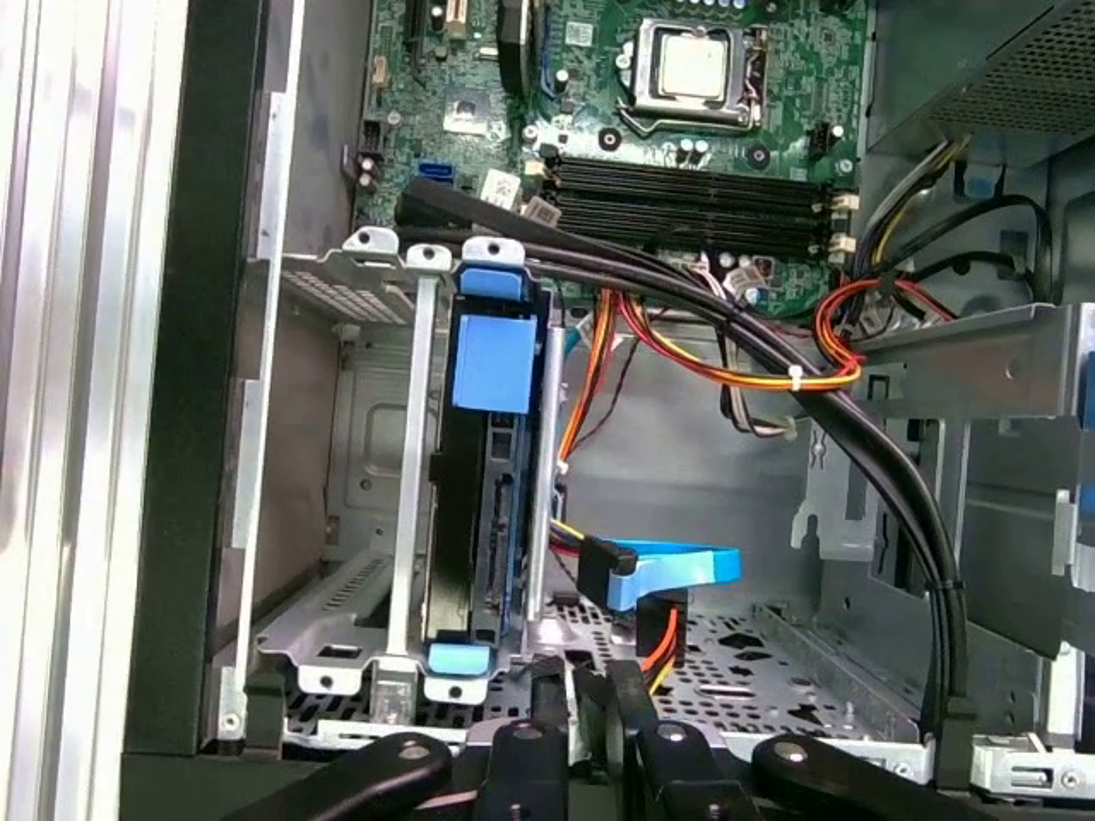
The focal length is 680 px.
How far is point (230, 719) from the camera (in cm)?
17.7
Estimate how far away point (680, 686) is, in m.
0.243
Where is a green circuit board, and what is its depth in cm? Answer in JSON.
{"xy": [815, 47], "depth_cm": 33.9}
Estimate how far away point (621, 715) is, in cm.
11.8
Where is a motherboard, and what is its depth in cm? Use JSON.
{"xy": [674, 127], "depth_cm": 33.3}
